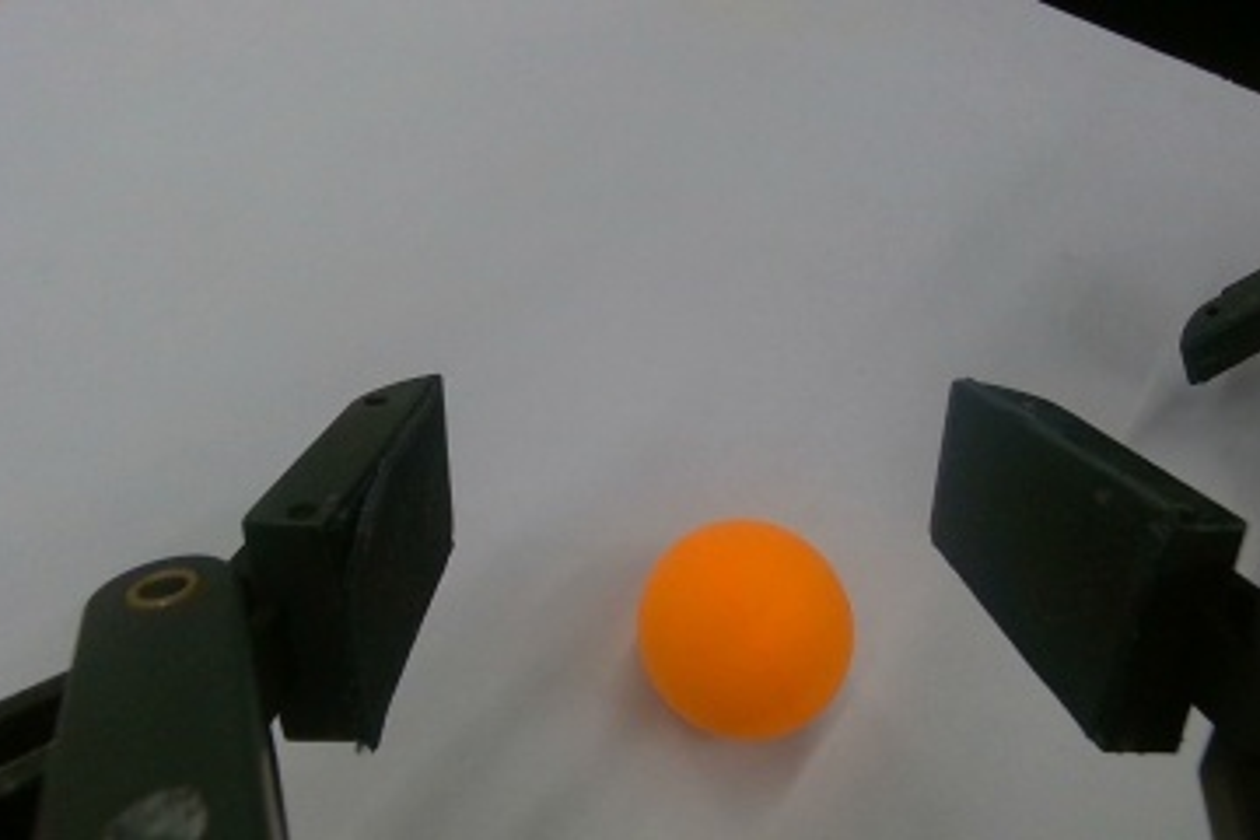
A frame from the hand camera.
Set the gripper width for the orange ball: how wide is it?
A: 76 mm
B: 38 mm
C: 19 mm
B
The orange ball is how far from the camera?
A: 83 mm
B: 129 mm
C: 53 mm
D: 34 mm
B
